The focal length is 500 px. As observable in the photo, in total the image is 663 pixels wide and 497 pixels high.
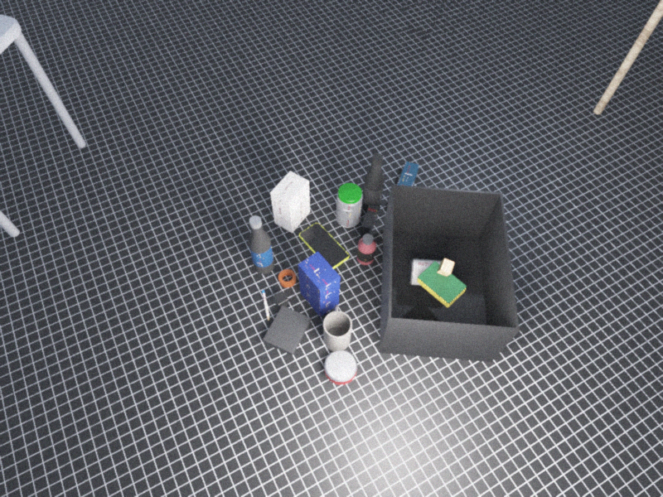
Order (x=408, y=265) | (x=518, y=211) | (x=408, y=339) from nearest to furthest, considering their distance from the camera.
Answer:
(x=408, y=339) → (x=408, y=265) → (x=518, y=211)

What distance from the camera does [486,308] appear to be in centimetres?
139.6

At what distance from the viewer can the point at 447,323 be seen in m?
1.147

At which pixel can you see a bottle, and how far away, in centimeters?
(260, 247), 133.6 centimeters

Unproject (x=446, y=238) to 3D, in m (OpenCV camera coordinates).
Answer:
(0.352, -0.032, 1.528)

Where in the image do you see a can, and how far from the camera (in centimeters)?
(341, 367), 127.9 centimeters

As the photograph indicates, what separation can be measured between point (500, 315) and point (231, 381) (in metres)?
0.710

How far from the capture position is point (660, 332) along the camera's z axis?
4.523 feet

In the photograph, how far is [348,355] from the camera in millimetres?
1295

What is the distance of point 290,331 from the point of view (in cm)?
134.2

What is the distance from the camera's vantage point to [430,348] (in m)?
1.278

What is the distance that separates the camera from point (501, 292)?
126.8cm

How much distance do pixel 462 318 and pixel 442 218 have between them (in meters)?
0.295

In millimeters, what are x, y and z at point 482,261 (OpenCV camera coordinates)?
(445, 38, 1467)

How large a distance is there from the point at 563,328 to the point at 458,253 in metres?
0.351

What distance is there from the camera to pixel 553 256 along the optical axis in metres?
1.503

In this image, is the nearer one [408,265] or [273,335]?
[273,335]

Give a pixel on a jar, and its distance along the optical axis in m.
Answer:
(349, 205), 1.446 m

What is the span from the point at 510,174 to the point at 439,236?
366 millimetres

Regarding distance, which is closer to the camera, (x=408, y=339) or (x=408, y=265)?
(x=408, y=339)

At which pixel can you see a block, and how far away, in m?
(445, 267), 1.308 m
